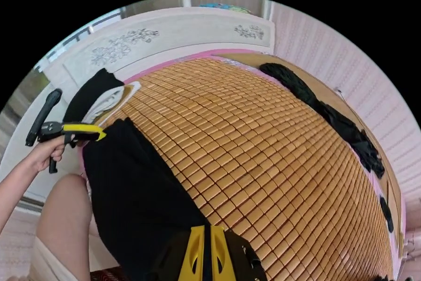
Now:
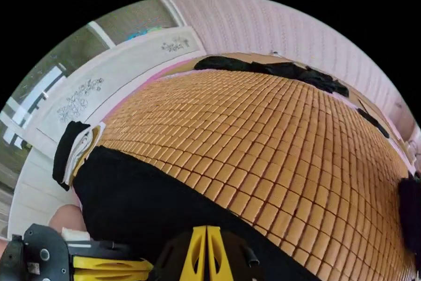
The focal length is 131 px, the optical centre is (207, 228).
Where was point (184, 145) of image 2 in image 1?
[232, 189]
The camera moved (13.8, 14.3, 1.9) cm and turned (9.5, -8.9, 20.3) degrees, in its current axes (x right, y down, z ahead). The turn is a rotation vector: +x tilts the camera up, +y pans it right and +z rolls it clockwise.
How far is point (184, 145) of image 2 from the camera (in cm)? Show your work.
In image 1: (232, 189)
Lens distortion: too large to triangulate
Estimated depth ≈ 29.0 cm
